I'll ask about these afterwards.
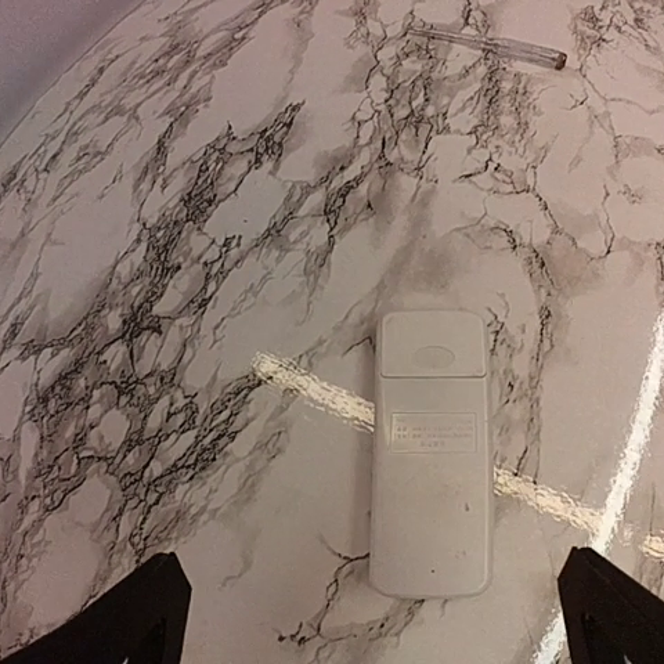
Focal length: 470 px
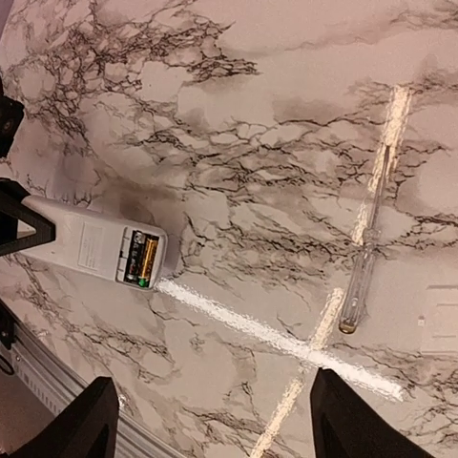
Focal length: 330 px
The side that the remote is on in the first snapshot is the right.
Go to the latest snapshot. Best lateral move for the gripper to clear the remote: right.
